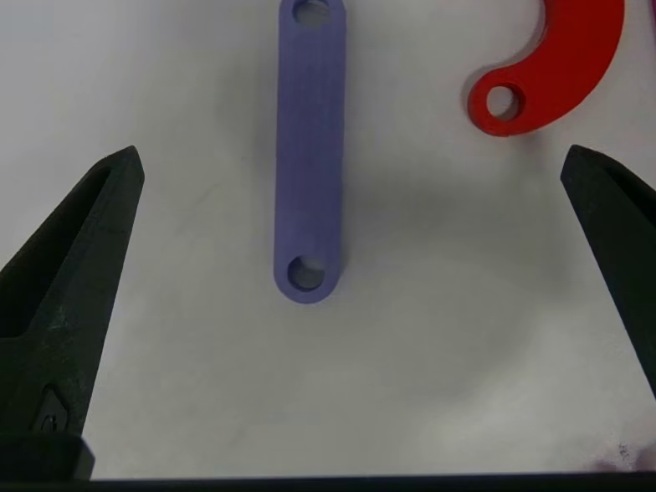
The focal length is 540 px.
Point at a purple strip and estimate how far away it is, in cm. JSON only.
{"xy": [311, 5], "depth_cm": 15.2}
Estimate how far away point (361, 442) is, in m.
0.150
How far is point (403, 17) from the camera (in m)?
0.152
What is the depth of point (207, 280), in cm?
15.6
